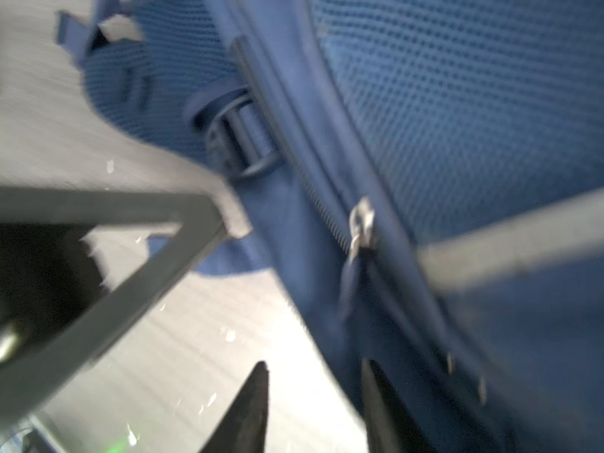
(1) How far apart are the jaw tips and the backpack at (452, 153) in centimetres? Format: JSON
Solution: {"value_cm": 8.2}
